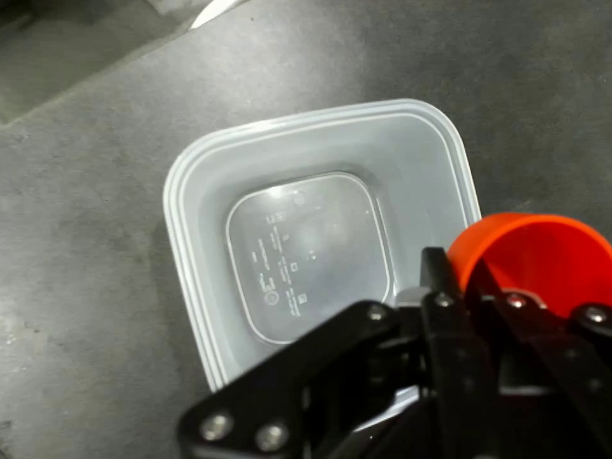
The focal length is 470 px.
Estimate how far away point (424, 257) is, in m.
0.162
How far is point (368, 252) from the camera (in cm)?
35.3
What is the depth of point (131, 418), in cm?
30.4
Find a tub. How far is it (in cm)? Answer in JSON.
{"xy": [426, 160], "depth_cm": 29.7}
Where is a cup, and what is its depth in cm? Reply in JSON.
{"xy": [551, 258], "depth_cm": 18.4}
